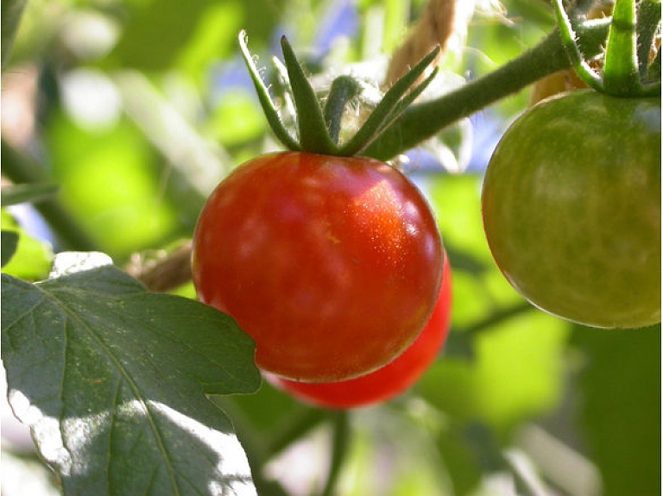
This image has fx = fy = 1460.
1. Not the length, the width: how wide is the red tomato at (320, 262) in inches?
1.1
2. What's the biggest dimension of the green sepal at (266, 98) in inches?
0.6
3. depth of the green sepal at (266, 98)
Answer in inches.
6.5
